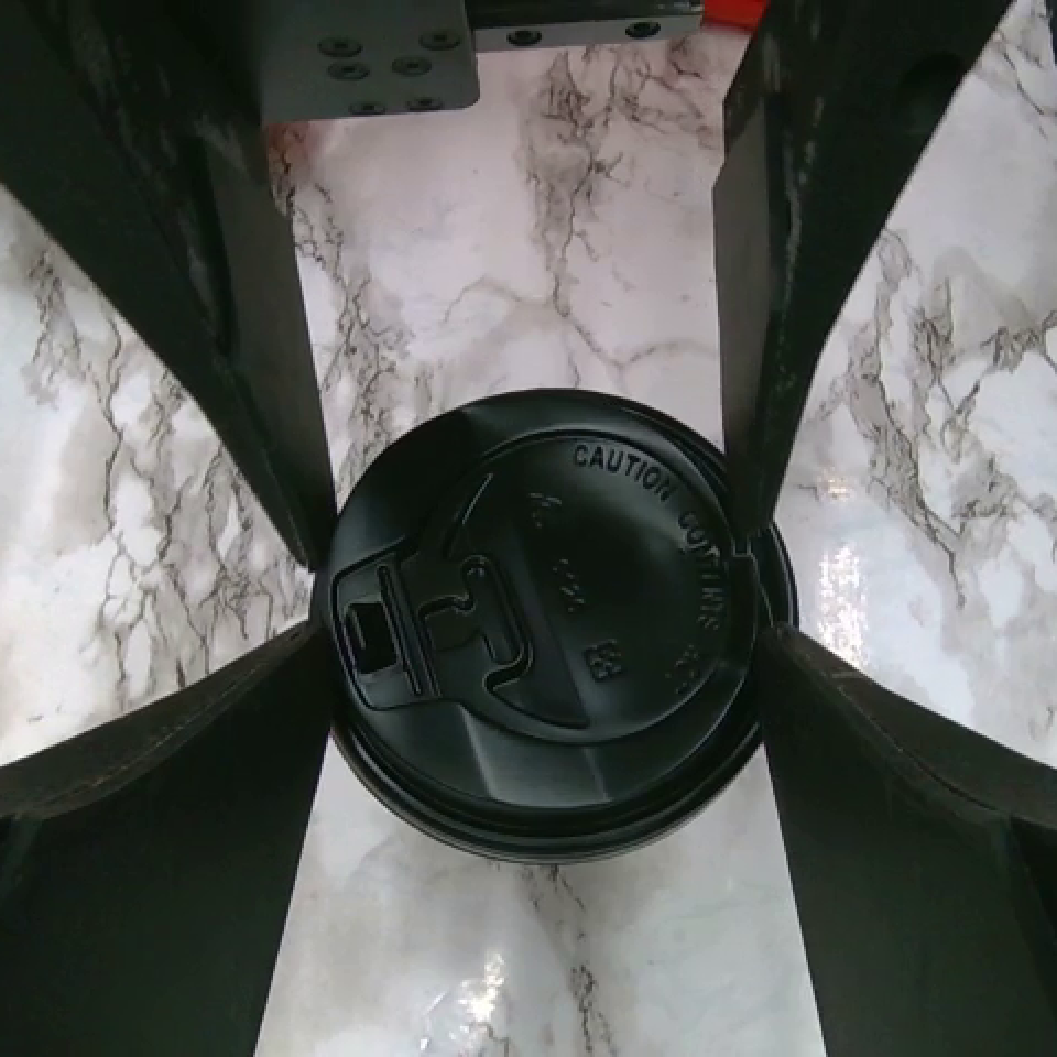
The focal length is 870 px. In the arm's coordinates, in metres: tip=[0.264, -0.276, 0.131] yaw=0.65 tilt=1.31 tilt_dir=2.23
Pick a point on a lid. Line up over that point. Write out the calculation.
Lid: pixel (540, 595)
Spot straight below the gripper: (545, 647)
Error right in the image ≈ 0.000 m
Error up in the image ≈ 0.008 m
Image right, in the arm's axes = (cos(yaw), sin(yaw)) = (cos(0.65), sin(0.65)) = (0.796, 0.605)
Image up, in the arm's axes = (-sin(yaw), cos(yaw)) = (-0.605, 0.796)
Move = error right * image right + error up * image up = 0.000 * (0.796, 0.605) + 0.008 * (-0.605, 0.796) = (-0.005, 0.006) m
New position = tip + move = (0.264, -0.276) + (-0.005, 0.006) = (0.259, -0.270) m
Length of the move = sqrt((-0.005)^2 + 0.006^2) = 0.008 m
Lined up to begin with (within 0.02 m)? 0.008 < 0.02, so yes
